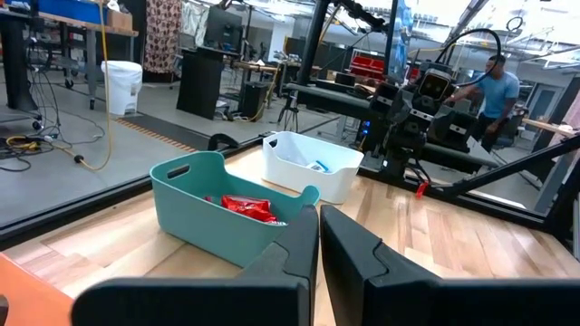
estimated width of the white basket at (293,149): 7.2 inches
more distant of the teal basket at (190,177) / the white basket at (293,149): the white basket
